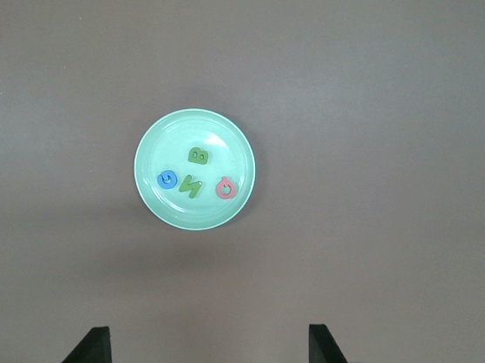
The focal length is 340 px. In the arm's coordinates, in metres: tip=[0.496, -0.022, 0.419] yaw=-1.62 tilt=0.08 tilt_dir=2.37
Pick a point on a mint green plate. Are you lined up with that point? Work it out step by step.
Mint green plate: pixel (193, 168)
Going straight down, the gripper lands at: (235, 203)
Gap right in the image ≈ -0.070 m
Gap up in the image ≈ 0.058 m
Image right, in the arm's axes = (cos(yaw), sin(yaw)) = (cos(-1.62), sin(-1.62)) = (-0.049, -0.999)
Image up, in the arm's axes = (-sin(yaw), cos(yaw)) = (0.999, -0.049)
Move = gap right × image right + gap up × image up = -0.070 × (-0.049, -0.999) + 0.058 × (0.999, -0.049) = (0.061, 0.067) m
New position = tip + move = (0.496, -0.022) + (0.061, 0.067) = (0.557, 0.045) m
Length of the move = √(0.061² + 0.067²) = 0.091 m
Lined up (within 0.02 m)? 0.091 ≥ 0.02, so no
